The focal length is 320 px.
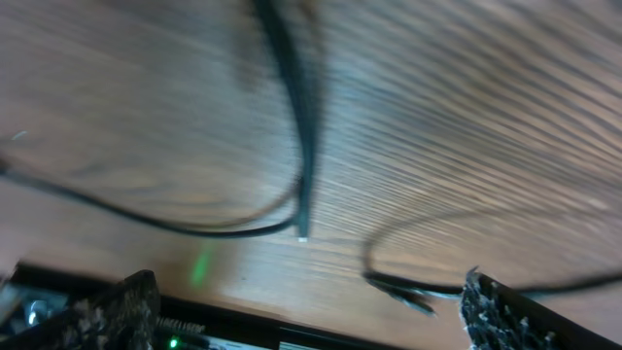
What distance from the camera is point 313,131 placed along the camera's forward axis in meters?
0.12

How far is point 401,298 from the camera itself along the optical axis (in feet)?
0.78

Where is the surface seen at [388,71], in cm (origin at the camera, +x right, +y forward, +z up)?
(2.3, 9.4, 3.1)

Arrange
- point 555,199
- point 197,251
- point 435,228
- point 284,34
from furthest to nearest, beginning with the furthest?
1. point 197,251
2. point 435,228
3. point 555,199
4. point 284,34

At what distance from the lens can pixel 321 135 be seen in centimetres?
11.8

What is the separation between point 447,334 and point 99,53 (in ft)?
1.10

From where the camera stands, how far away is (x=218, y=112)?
0.12 meters

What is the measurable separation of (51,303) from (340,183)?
0.31 metres

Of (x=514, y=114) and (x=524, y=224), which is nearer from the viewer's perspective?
(x=514, y=114)

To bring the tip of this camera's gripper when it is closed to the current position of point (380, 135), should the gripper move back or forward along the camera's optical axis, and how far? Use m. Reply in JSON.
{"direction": "forward", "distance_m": 0.019}

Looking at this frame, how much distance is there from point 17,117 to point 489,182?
0.20 meters

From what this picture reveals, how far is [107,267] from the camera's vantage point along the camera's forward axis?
0.27m

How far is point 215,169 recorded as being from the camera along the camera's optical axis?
0.14 m

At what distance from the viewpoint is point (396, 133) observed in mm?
112

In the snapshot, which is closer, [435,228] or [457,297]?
[435,228]

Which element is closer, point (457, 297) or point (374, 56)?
point (374, 56)

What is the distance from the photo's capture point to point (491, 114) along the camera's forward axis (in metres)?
0.10

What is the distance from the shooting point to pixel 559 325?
6.3cm

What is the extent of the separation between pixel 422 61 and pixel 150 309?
10.7cm

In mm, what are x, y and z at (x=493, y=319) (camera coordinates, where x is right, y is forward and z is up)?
(45, 78, -36)

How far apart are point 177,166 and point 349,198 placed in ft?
0.26

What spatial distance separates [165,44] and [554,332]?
0.398ft

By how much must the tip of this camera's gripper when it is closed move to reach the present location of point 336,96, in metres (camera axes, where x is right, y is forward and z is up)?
(0.009, 0.008, 0.059)

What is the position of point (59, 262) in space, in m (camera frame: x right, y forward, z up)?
(-0.219, 0.270, -0.075)

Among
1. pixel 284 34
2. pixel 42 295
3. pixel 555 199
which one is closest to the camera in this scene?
pixel 284 34

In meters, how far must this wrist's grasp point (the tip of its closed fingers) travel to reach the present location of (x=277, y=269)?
0.14

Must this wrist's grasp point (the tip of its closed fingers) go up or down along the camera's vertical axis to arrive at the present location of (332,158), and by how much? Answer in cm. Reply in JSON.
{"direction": "up", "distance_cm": 4.0}
